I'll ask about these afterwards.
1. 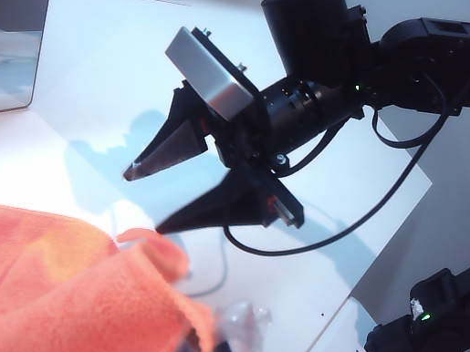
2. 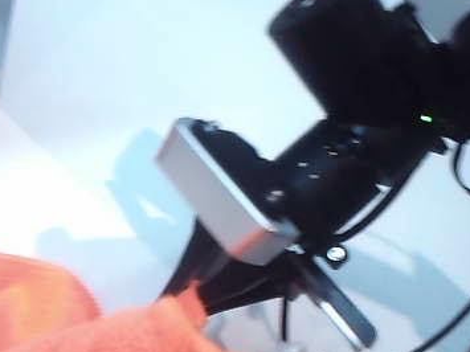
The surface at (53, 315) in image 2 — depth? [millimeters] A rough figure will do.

339 mm

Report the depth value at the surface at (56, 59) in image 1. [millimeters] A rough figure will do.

470 mm

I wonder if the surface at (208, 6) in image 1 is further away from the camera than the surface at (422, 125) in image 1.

nope

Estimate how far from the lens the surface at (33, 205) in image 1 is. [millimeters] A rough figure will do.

352 mm

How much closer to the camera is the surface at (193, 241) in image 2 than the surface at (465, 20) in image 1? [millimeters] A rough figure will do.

595 mm

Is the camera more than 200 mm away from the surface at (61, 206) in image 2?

yep

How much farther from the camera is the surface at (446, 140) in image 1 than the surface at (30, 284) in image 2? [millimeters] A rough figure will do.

709 mm

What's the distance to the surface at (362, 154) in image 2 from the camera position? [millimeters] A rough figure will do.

318 mm

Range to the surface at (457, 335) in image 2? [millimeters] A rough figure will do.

587 mm

